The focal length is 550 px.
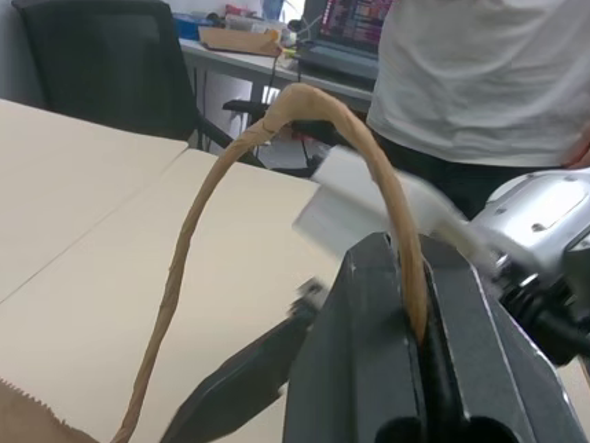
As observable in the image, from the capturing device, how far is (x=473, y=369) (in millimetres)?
60

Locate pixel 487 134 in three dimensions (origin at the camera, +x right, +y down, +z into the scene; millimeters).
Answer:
(310, -141, 849)

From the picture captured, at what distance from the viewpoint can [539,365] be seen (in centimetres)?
6.3

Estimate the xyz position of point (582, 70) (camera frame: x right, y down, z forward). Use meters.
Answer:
(0.442, -0.232, 0.794)

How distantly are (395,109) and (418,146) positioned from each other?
0.075 meters

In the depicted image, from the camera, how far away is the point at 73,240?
51.0cm

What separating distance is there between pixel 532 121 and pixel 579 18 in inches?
6.46

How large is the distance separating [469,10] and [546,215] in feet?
2.180

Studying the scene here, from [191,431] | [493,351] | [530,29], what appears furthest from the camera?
[530,29]

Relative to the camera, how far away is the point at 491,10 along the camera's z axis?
774 millimetres

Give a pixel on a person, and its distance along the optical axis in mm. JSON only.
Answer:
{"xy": [501, 26], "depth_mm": 781}

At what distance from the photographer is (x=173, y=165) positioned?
0.714 metres

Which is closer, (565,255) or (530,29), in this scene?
(565,255)

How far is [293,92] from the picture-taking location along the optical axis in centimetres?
9.1

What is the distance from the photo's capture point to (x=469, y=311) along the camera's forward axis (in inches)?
2.63

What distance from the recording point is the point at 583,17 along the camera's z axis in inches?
30.02

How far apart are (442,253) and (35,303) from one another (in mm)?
416

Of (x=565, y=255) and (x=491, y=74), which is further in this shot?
(x=491, y=74)
